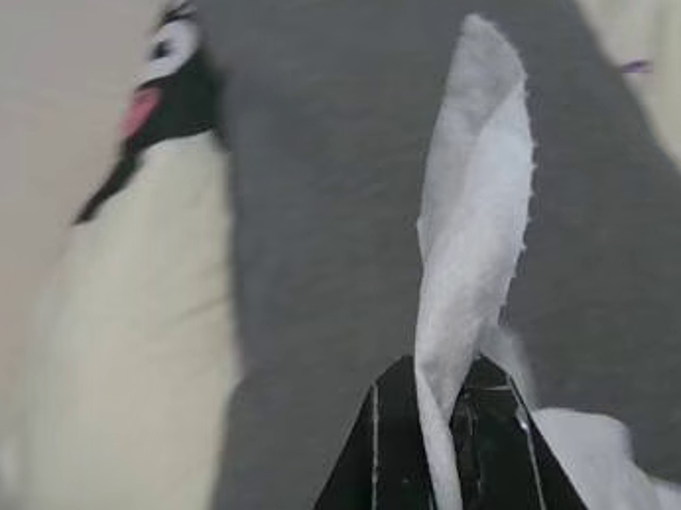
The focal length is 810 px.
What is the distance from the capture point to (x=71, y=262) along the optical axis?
0.47 meters

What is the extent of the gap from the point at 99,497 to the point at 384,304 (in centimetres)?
16.5

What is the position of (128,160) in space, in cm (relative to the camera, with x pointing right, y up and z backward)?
(-13.1, 5.8, -50.3)

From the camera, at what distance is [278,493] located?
0.31 m

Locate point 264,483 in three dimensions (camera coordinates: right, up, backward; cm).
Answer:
(-3.0, -9.0, -31.3)

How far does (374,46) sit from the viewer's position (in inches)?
16.74

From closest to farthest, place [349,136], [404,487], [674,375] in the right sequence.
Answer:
[404,487]
[674,375]
[349,136]

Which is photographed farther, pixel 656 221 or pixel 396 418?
pixel 656 221

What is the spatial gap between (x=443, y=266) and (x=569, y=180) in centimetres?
30.3

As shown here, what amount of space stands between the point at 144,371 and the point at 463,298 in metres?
0.34

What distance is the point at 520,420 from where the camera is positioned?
8.4 centimetres

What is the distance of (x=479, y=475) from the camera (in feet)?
0.25

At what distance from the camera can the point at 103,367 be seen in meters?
0.41

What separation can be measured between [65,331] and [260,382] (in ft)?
0.48

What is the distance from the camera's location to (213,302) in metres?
0.42

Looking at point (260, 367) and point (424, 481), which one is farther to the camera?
point (260, 367)

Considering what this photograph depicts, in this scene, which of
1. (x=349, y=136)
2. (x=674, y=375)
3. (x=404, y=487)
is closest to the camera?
(x=404, y=487)

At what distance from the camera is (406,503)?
0.07 meters

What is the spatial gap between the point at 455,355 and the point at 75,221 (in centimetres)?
44.2

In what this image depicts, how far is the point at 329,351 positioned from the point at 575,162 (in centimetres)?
15.9

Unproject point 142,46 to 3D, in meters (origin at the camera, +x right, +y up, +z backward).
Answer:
(-0.158, 0.166, -0.653)

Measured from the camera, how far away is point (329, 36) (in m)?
0.44

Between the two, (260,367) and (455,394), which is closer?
(455,394)
